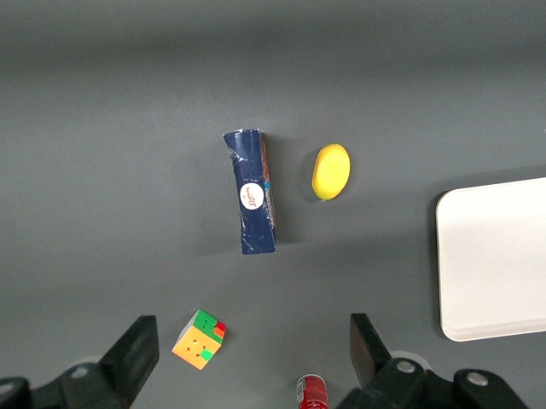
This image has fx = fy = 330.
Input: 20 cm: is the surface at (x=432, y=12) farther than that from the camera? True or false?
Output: True
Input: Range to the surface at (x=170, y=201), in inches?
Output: 19.4 in
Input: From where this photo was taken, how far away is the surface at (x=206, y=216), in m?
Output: 0.499 m
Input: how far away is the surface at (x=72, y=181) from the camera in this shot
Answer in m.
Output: 0.483 m
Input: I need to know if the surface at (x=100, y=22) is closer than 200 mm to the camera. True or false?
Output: False
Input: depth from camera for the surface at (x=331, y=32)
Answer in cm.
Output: 45.1 cm
